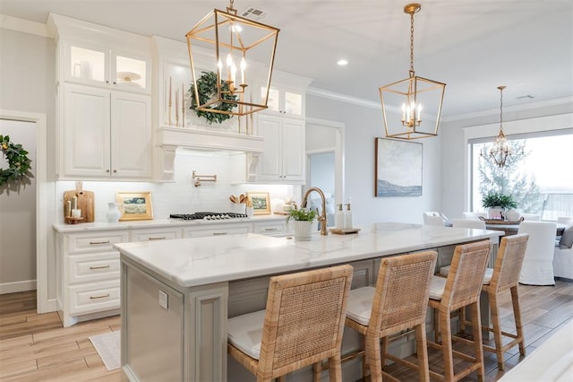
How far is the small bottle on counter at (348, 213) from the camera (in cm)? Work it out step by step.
Edges: (348, 202), (348, 228)
Physical size ≈ 20.9 cm
Apparent size = 228 − 202 = 26 px
Focal length ≈ 370 px
Depth = focal length × physical size ÷ apparent size = 370 × 20.9 ÷ 26 = 297.4 cm
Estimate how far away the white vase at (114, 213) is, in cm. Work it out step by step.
Edges: (113, 202), (113, 222)
Physical size ≈ 21.8 cm
Apparent size = 222 − 202 = 20 px
Depth = focal length × physical size ÷ apparent size = 370 × 21.8 ÷ 20 = 403.3 cm
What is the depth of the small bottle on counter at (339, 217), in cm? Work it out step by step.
Edges: (339, 203), (340, 228)
Physical size ≈ 20.2 cm
Apparent size = √((340 − 339)² + (228 − 203)²) = 25 px
Depth = focal length × physical size ÷ apparent size = 370 × 20.2 ÷ 25 = 299.0 cm
